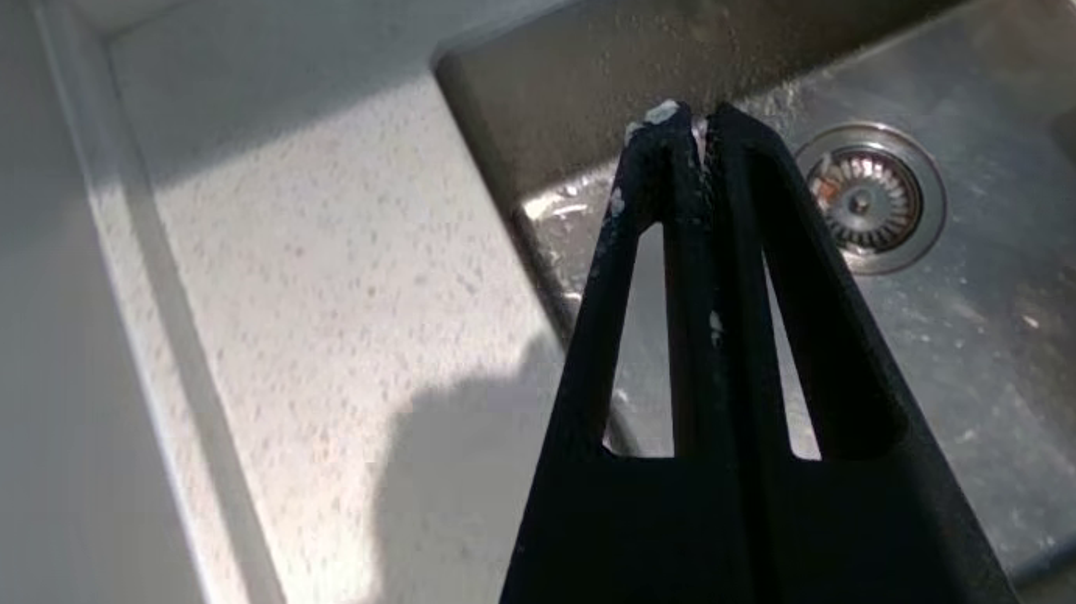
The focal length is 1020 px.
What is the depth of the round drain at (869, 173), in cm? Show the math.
Real size ~ 11.5 cm
Endpoints: (845, 125), (913, 260)
Apparent size = sqrt((913 - 845)**2 + (260 - 125)**2) = 151 px
Depth = focal length * real size / apparent size = 1020 * 11.5 / 151 = 77.7 cm
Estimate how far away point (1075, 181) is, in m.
0.759
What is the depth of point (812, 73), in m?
0.785
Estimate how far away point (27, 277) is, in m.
0.375
